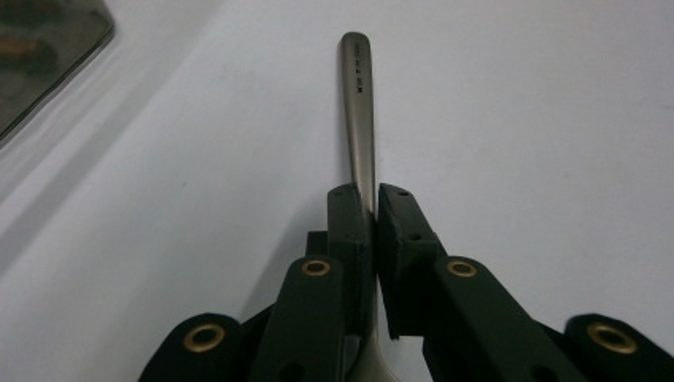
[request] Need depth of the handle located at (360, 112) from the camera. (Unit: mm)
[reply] 129
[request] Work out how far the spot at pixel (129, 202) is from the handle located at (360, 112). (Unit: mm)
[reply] 86
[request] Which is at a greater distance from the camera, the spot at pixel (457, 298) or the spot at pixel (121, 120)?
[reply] spot at pixel (121, 120)
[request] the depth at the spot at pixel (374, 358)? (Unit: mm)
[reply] 84
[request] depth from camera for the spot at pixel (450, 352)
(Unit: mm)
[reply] 63
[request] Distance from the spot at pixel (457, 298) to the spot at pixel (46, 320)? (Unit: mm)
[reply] 111
